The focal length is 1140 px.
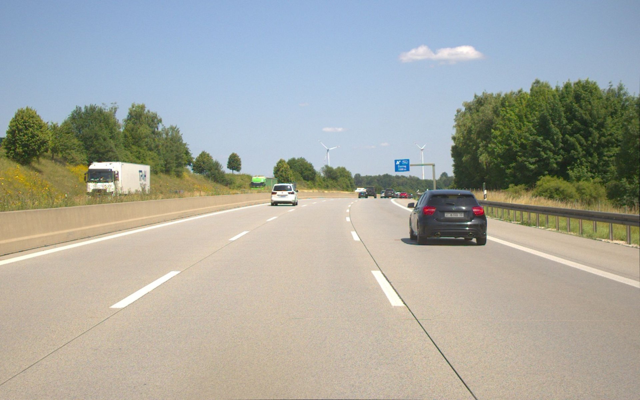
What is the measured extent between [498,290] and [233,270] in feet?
17.4

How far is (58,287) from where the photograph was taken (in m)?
16.6

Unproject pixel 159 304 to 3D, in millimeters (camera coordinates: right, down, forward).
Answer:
(-1988, 1359, 14334)

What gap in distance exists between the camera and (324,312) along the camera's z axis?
13.7 m

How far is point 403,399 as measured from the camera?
8.18 metres

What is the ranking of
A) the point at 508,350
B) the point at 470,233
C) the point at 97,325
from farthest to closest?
the point at 470,233 > the point at 97,325 > the point at 508,350

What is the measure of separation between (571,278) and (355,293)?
4.76 meters

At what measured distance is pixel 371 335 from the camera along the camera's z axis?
456 inches

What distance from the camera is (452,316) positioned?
1337 centimetres

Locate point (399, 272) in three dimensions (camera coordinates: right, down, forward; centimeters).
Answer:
(140, 132, 1978)

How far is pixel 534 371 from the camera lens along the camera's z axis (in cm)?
943

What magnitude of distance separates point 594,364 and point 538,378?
990mm

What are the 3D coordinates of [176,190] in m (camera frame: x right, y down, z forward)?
(-6.66, -0.26, 53.96)

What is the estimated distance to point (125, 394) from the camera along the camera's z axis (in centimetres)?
820

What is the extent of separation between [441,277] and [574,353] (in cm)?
861

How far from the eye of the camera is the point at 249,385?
870 centimetres

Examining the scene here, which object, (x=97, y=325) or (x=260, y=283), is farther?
(x=260, y=283)

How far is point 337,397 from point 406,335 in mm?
3598

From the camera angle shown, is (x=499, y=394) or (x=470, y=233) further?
(x=470, y=233)

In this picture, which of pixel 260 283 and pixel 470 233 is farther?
pixel 470 233

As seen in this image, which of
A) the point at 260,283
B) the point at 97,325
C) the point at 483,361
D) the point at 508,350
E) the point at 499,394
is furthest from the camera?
the point at 260,283

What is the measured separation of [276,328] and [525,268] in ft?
31.5

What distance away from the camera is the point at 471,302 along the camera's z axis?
14887mm
